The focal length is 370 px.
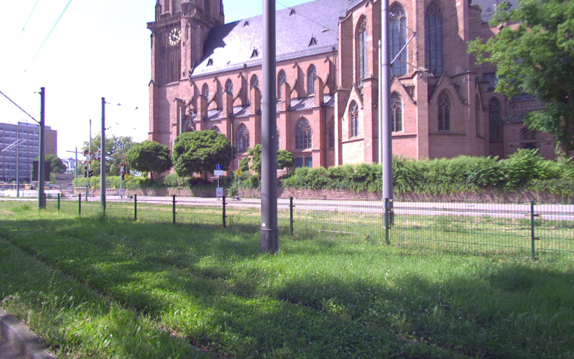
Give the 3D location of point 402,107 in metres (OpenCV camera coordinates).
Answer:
(11.05, -6.79, 36.46)

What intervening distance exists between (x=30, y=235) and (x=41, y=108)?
1403cm

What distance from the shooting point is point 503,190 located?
85.6 ft

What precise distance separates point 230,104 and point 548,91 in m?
40.3

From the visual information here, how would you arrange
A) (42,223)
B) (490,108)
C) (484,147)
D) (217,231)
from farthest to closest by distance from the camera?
(490,108), (484,147), (42,223), (217,231)

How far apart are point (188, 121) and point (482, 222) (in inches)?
2069

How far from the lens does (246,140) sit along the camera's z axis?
184ft

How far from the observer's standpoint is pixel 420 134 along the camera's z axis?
35278mm

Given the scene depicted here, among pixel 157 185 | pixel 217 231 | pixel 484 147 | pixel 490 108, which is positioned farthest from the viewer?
pixel 157 185

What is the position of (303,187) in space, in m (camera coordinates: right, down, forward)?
(1.51, 0.68, 35.39)

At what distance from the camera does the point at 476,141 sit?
3822cm

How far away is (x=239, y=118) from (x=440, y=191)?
34980mm

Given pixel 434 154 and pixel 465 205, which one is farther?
pixel 434 154

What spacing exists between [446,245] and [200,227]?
24.5 feet

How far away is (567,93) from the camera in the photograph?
1154 inches

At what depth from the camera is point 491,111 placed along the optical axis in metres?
43.3

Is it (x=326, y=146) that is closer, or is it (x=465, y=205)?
(x=465, y=205)

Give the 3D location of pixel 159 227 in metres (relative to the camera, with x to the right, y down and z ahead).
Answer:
(-4.44, 1.64, 12.48)

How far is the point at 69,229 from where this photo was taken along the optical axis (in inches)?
453

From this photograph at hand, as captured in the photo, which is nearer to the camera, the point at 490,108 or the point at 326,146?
the point at 490,108

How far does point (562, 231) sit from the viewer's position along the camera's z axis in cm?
1218

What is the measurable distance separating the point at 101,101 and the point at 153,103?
1906 inches

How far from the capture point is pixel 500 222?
1391 cm
